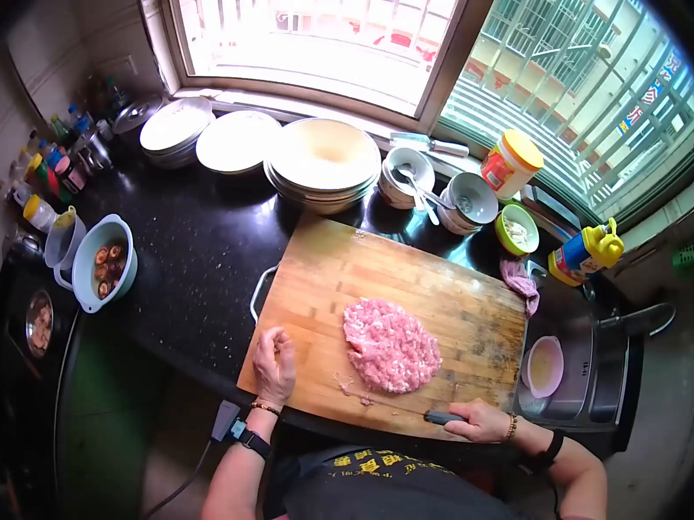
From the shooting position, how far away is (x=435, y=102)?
0.473 m

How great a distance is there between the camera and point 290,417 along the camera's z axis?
1.282 ft

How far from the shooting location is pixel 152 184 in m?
0.554

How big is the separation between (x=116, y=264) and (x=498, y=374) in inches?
33.23

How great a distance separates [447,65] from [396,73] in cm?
44.5

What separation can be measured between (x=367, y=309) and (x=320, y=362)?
0.123m

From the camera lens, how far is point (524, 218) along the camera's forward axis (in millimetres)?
532

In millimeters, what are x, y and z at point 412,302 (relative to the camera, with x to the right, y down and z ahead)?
(123, 79, 485)

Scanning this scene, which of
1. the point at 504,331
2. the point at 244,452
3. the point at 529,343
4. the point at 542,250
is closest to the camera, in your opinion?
the point at 244,452

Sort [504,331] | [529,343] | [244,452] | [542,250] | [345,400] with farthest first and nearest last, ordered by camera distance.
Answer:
[529,343] → [542,250] → [504,331] → [345,400] → [244,452]

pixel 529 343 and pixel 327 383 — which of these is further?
pixel 529 343

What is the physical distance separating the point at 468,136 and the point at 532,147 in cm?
15.9

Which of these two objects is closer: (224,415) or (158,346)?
(224,415)

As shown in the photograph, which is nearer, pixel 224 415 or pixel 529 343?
pixel 224 415

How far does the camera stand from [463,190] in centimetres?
50.5

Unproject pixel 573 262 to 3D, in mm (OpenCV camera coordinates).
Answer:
(591, -3, 505)

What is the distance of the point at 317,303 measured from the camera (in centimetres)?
46.2

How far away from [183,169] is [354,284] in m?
0.551

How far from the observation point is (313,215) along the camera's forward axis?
521 millimetres

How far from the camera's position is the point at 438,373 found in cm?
44.0

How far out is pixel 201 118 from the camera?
52.8 cm

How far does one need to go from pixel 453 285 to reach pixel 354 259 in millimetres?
209

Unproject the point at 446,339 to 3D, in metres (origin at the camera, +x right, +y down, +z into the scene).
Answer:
(0.191, 0.149, 0.467)
